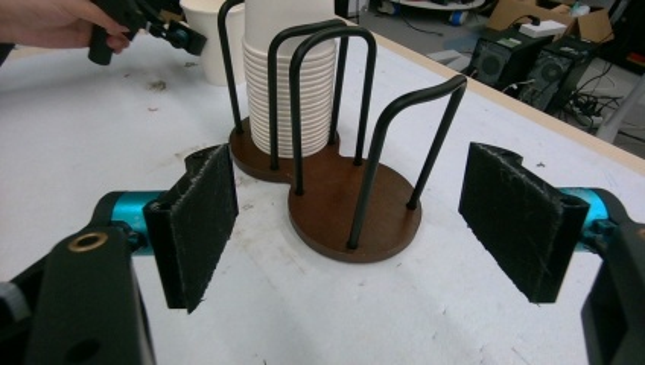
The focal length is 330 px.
**Question:** Okay, how far behind the point at (157, 326) does the point at (311, 247) sit in mm? Reply in plain English.
**Answer:** The depth gap between the point at (157, 326) and the farther point at (311, 247) is 44 millimetres.

**Question:** Tell me how far into the scene the point at (92, 327) sits, measured from the camera. Answer in mm. Reply in plain English.
**Answer:** Seen from the camera, the point at (92, 327) lies at a depth of 46 millimetres.

**Question:** is the camera less than 100 millimetres away from the point at (225, 277)
Reply YES or NO.
**Answer:** NO

**Question:** distance from camera to the point at (29, 195) in mm? Reply in plain English.
**Answer:** The camera is separated from the point at (29, 195) by 267 millimetres.

